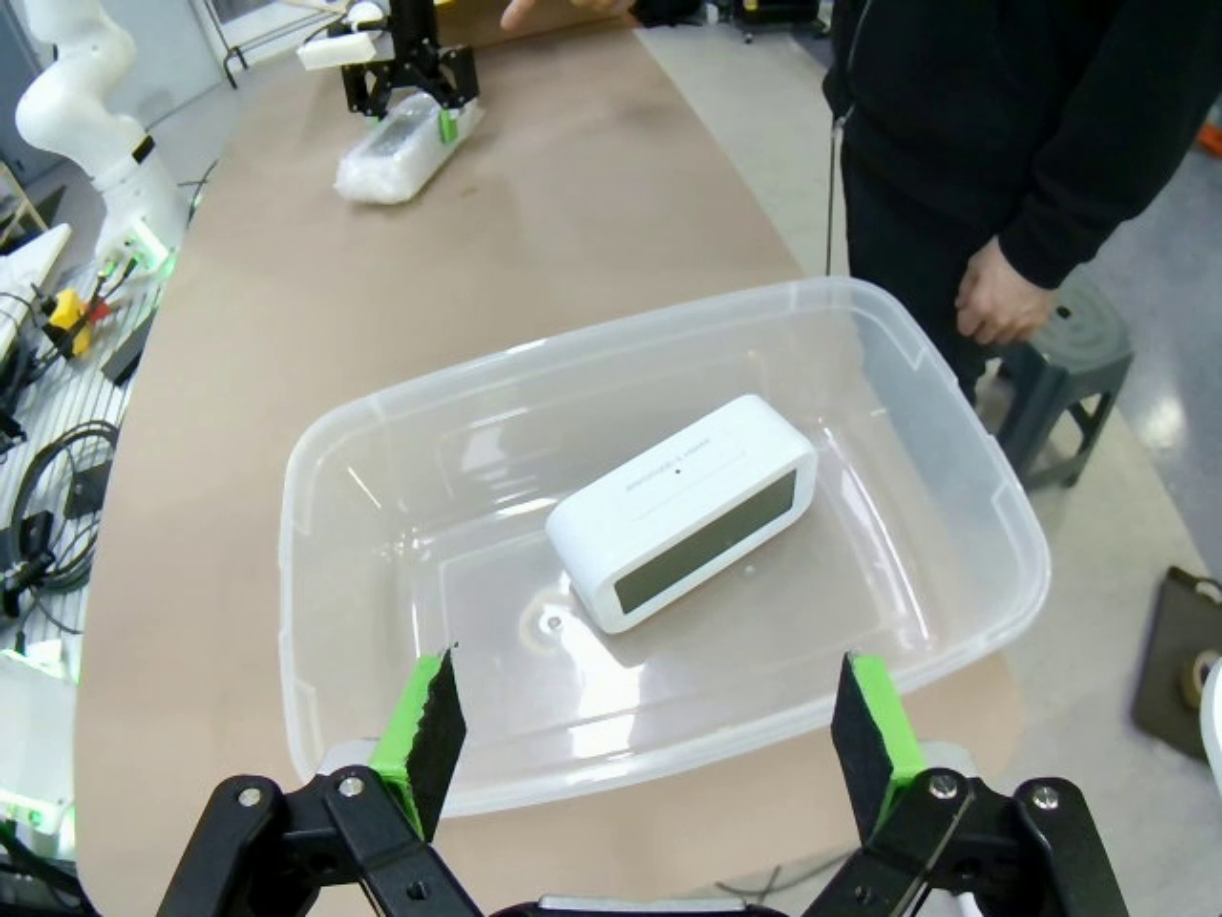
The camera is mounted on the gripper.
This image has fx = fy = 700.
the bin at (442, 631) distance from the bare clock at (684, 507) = 6.3 inches
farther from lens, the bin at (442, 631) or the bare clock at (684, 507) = The bin
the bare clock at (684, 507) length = 5.2 inches
